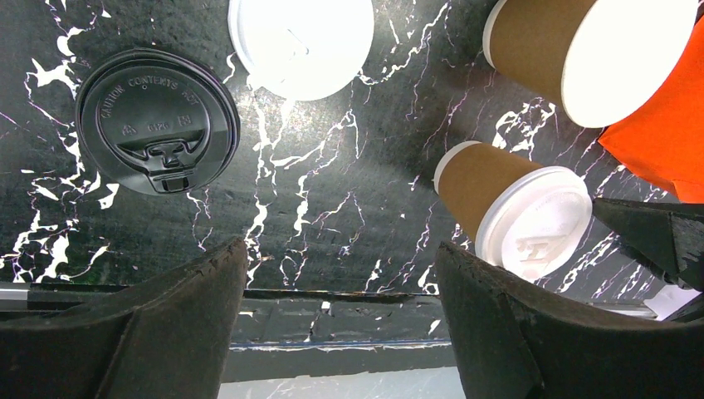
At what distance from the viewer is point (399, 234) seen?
0.348m

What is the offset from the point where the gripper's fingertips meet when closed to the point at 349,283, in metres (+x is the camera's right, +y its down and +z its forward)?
(0.007, 0.064, 0.213)

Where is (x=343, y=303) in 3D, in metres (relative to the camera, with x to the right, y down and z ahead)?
(-0.002, 0.106, 0.378)

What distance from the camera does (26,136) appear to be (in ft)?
0.683

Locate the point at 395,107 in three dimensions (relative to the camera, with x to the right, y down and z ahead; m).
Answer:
(0.038, -0.073, 0.275)

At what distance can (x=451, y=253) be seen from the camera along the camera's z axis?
128 mm

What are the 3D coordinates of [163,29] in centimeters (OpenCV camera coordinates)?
(-10.4, -9.9, 20.2)

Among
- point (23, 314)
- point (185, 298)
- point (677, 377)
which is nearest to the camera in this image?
point (677, 377)

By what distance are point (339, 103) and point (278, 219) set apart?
10.5cm

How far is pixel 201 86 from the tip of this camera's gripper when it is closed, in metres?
0.130

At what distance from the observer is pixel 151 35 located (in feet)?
0.663

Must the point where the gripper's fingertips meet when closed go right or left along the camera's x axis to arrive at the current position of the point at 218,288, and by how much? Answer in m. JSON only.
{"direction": "left", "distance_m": 0.039}

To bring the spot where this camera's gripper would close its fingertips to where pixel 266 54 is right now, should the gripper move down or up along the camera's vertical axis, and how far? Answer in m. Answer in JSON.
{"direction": "up", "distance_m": 0.105}

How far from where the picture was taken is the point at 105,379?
6.2 centimetres

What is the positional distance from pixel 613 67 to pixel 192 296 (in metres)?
0.242

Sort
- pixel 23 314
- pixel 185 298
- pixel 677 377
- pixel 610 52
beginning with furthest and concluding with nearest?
1. pixel 23 314
2. pixel 610 52
3. pixel 185 298
4. pixel 677 377

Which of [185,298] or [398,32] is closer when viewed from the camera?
[185,298]

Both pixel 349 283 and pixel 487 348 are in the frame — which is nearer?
pixel 487 348

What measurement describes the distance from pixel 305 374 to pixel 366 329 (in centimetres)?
9.0

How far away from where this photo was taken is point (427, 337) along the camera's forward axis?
467 mm

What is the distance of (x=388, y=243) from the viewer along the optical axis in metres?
0.349

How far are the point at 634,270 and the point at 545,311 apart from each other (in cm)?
63.7

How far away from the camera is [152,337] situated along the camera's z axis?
77 millimetres

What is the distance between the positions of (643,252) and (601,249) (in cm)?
29.7

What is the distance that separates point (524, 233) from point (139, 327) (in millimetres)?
234

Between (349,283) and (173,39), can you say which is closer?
(173,39)

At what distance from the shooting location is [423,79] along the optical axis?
27.0 cm
